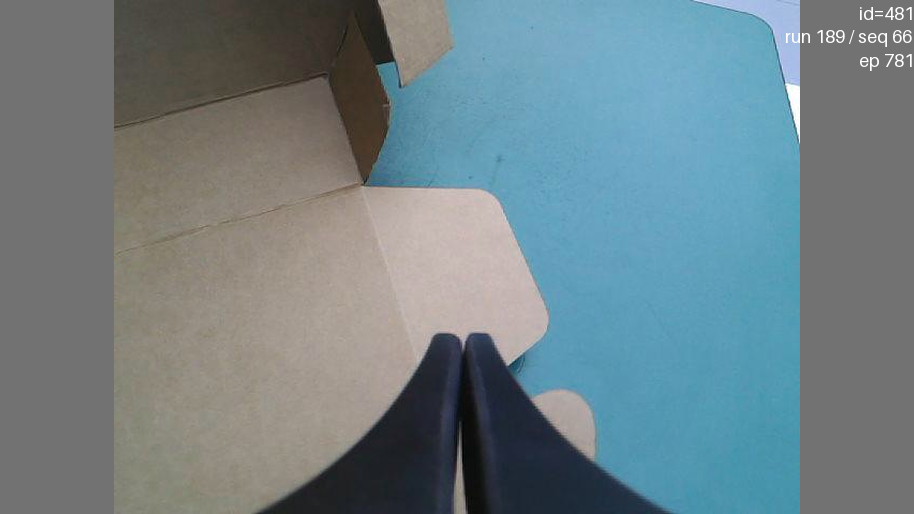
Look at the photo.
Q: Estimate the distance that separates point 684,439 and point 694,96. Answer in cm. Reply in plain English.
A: 38.2 centimeters or so.
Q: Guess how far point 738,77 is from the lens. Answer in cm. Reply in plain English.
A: About 62.6 centimeters from the camera.
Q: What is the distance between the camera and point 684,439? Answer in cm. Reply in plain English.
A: Maybe 37.8 centimeters.
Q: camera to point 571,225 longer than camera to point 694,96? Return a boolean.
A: False
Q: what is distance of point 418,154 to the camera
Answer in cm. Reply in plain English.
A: Its depth is about 49.5 centimeters.
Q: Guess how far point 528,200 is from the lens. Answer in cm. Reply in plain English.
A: Depth: 48.0 centimeters.
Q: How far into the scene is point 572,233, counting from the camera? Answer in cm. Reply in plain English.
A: That's 46.5 centimeters.
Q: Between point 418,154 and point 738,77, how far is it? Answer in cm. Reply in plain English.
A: I'd say 40.3 centimeters.
